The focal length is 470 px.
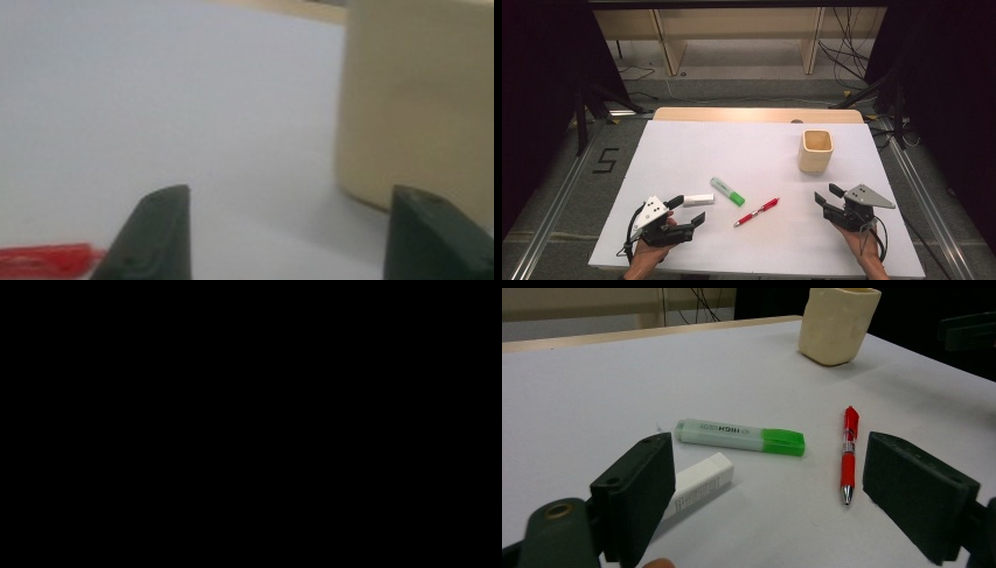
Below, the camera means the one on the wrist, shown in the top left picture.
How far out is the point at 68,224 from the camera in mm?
238

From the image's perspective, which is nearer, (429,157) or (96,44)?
(429,157)

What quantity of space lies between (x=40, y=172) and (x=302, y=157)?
0.154 m

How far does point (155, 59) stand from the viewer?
0.390 metres

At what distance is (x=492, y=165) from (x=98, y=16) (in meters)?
0.392

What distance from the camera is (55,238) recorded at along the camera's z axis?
231 mm

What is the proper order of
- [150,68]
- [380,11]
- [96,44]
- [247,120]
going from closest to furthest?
[380,11] < [247,120] < [150,68] < [96,44]

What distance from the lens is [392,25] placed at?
18.1 cm

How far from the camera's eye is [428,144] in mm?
199

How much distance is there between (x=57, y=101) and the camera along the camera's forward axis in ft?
1.121

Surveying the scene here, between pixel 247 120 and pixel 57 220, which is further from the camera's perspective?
pixel 247 120

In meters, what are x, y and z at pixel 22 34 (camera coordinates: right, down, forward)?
(-0.206, -0.097, 0.443)

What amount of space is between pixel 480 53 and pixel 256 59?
0.754ft

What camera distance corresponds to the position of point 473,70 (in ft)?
0.569

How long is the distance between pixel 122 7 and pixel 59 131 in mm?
221

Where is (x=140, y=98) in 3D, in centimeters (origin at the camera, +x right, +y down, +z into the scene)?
(-7.6, -2.8, 34.0)

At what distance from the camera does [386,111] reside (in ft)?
0.661

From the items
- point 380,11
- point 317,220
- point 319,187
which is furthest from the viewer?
point 319,187

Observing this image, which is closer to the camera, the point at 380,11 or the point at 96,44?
the point at 380,11

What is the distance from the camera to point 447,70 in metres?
0.178

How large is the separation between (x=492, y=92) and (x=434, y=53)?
2.6cm

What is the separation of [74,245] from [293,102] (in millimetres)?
176

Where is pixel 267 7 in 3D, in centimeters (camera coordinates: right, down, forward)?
(2.2, -14.3, 53.3)
